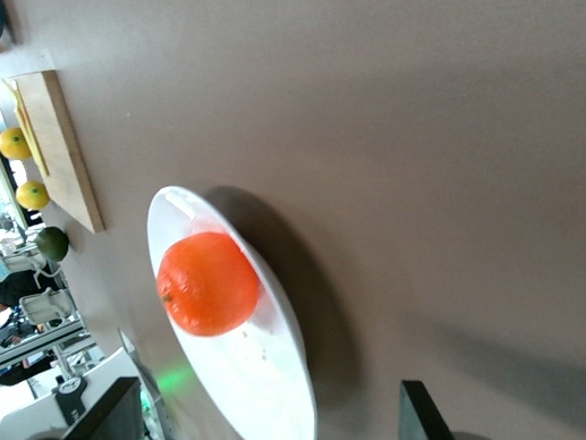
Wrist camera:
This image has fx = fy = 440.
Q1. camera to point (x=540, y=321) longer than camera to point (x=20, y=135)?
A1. No

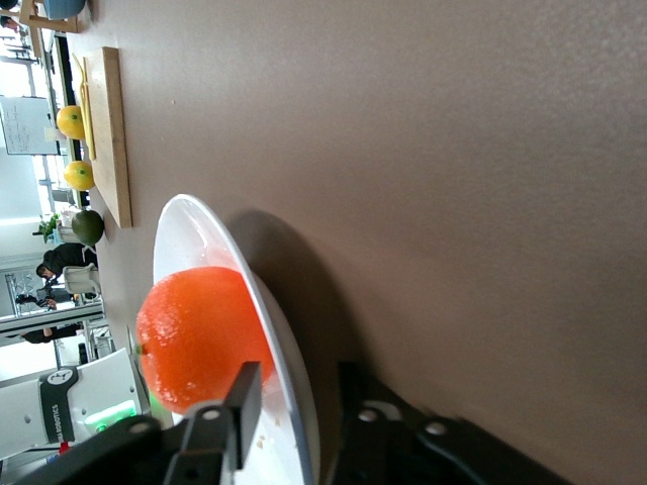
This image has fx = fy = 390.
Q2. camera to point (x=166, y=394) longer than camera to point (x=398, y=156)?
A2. Yes

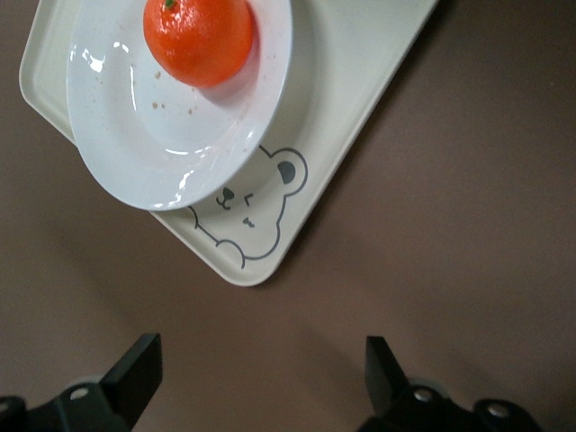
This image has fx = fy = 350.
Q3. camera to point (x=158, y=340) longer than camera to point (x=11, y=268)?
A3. No

